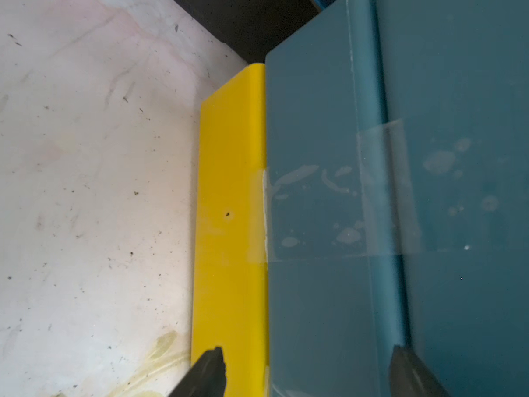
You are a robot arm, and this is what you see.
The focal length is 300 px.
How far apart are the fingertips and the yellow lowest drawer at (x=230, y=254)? 3.8in.
